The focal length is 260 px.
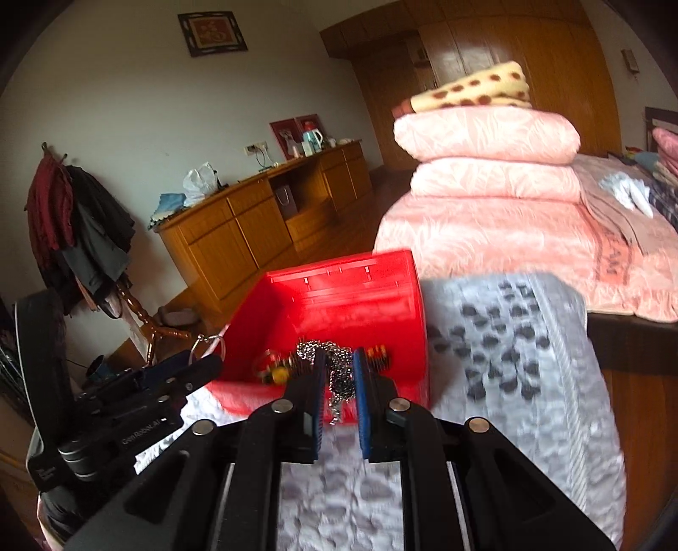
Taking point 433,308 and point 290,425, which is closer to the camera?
point 290,425

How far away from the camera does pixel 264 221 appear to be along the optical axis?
1.765 meters

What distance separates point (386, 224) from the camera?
80.4cm

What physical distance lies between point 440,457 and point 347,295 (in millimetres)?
370

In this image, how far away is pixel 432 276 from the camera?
2.386 ft

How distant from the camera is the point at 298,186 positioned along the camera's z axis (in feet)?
7.289

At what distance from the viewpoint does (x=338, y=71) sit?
2.790 metres

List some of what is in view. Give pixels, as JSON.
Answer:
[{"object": "silver chain", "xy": [339, 365]}]

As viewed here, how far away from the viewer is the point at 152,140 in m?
1.337

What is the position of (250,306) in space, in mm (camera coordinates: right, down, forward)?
(-135, 27, 379)

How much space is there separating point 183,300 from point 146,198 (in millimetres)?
837

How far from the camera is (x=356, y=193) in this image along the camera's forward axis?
2.643 m

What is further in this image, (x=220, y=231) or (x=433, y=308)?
(x=220, y=231)

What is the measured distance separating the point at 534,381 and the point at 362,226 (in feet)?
6.616

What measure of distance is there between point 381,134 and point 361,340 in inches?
161.14

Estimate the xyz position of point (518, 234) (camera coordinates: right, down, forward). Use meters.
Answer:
(0.470, -0.143, 0.554)

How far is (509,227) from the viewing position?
1.899 ft

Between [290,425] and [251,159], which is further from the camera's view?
[251,159]
